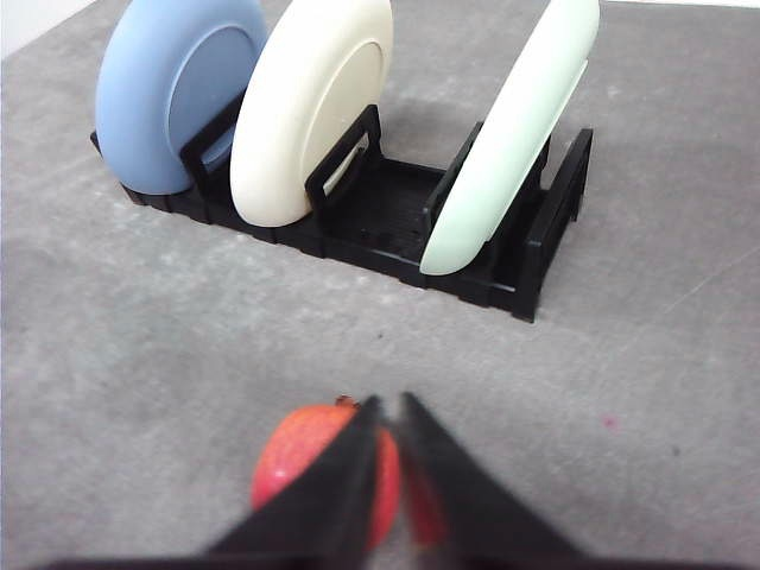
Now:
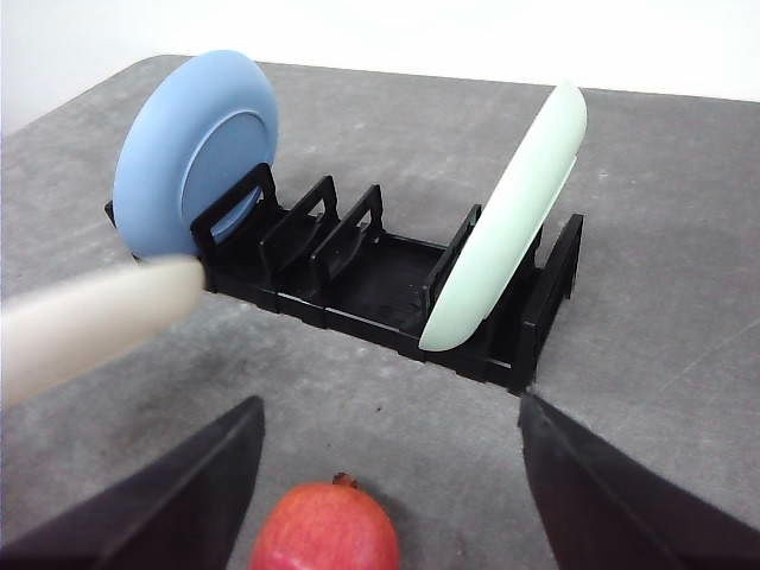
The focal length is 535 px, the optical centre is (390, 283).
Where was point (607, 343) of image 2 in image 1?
[614, 265]
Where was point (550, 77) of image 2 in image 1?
out of view
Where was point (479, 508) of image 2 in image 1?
[481, 429]
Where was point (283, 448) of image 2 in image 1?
[284, 375]
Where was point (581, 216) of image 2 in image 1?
[589, 132]
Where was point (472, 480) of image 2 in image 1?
[474, 402]
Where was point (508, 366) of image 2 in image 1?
[512, 289]
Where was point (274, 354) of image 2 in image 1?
[274, 284]
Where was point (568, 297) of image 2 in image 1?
[574, 219]
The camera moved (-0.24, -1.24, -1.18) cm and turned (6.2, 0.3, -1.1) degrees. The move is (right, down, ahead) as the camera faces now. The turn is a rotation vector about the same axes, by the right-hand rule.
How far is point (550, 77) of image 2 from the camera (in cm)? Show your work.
In image 1: out of view, so can't triangulate
Depth: about 70.8 cm
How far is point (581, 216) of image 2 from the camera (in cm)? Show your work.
In image 1: (589, 132)
Lens distortion: small
Without the rotation = (589, 132) rotated by (-6.2, -0.3, 1.1) degrees = (583, 197)
Disparity in y = 197 - 216 = -19 px
Pixels from centre = 197 - 283 = -86 px
Depth = (focal length * move down - pixels from centre * move ahead) / disparity = (535 * (-1.24) - (-86) * (-1.18)) / (-19) = (-663.4 - 101.48) / (-19) = -764.88 / (-19) = 40.3 cm
